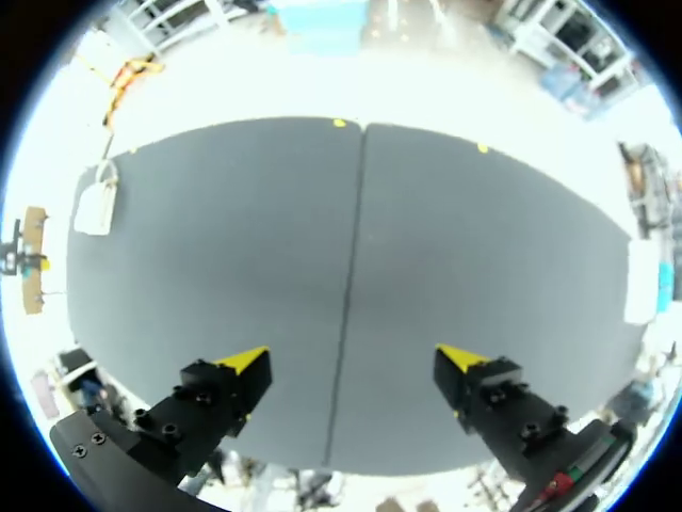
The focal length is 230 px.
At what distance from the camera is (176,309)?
332 mm

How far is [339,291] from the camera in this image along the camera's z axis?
334 mm

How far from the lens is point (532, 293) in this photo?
336 millimetres

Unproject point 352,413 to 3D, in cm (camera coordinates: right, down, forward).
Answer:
(0.1, 25.2, 33.0)

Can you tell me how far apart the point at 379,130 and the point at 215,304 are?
1.335 feet

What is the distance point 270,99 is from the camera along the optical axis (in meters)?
0.343

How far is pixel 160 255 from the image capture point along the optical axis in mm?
333

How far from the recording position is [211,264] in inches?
13.13

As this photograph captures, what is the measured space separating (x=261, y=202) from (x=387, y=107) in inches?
11.37

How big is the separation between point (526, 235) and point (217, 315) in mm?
581

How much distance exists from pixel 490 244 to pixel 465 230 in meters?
0.057

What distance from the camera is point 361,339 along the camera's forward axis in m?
0.333

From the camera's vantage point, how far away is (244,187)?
0.336 m

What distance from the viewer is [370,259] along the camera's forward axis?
0.335 metres

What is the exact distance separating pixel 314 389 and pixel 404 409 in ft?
0.519

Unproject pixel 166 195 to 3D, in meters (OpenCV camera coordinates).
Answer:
(-0.379, -0.143, 0.335)

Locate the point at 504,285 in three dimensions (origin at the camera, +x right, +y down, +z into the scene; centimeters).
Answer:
(27.1, 3.5, 33.6)

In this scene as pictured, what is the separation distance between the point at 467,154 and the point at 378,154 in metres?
0.167
